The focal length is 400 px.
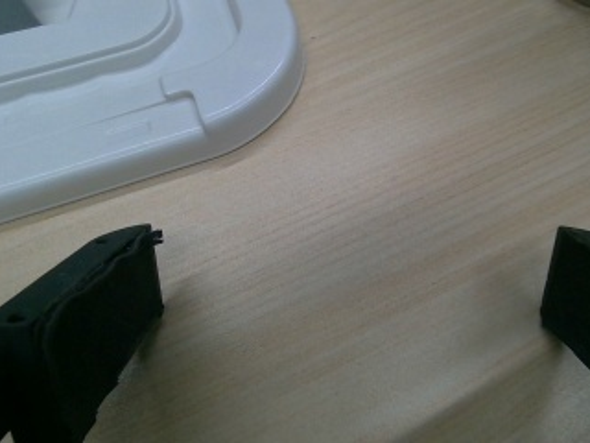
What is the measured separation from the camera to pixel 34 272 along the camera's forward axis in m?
0.104

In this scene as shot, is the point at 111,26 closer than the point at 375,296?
No

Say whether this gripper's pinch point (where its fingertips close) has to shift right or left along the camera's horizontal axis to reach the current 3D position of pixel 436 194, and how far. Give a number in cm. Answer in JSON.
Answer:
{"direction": "right", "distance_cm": 2.3}

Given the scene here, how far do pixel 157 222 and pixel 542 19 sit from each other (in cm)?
14.9

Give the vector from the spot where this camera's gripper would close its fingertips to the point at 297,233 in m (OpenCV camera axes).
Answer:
(-0.015, -0.003, -0.007)

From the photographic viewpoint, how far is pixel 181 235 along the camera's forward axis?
0.348 feet

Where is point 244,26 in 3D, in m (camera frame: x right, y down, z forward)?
(-0.015, -0.059, 0.121)

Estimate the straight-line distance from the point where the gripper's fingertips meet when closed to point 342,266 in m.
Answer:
0.013

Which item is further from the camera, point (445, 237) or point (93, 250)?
point (445, 237)

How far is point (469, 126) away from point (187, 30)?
3.70 inches

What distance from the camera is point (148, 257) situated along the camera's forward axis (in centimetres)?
8.1

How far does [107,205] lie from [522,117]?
124 mm

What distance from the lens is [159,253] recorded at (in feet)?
0.341

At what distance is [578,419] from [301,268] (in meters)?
0.069

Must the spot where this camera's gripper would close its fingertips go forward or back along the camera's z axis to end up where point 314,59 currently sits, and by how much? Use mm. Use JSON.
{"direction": "forward", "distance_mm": 21}

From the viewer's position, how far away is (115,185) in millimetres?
112

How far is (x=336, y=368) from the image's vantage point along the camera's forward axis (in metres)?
0.090

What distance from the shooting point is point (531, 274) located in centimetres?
9.7

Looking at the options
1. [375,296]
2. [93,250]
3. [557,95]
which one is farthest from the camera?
[557,95]

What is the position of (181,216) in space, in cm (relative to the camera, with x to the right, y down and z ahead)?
(-3.0, -0.1, 10.8)

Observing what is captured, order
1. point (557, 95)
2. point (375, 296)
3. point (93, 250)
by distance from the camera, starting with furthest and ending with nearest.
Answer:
1. point (557, 95)
2. point (375, 296)
3. point (93, 250)

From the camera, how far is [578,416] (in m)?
0.083

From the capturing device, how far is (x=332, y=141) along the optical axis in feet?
0.385

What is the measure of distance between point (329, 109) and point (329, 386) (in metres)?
0.079

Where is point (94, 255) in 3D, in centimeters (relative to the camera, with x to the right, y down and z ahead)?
(-3.6, 0.6, 7.2)

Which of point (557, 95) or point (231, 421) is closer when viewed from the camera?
point (231, 421)

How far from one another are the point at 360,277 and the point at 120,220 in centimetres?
6.5
